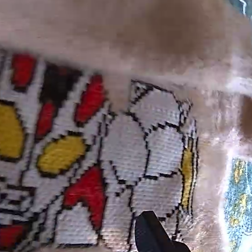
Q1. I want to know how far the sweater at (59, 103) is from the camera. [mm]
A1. Its depth is about 151 mm.

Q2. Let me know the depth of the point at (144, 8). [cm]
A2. Roughly 17.8 cm from the viewpoint.

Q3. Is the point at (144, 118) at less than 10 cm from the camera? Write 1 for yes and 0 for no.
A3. 0

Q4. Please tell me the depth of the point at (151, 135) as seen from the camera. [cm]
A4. It's about 18.4 cm away.

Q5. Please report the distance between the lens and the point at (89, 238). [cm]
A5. Estimated at 15.8 cm.

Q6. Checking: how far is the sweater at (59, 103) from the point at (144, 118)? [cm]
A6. Somewhere around 6.0 cm.

